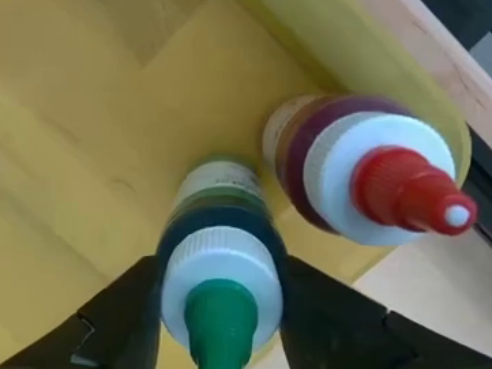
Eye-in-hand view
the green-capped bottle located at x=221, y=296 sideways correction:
Left by 3 mm.
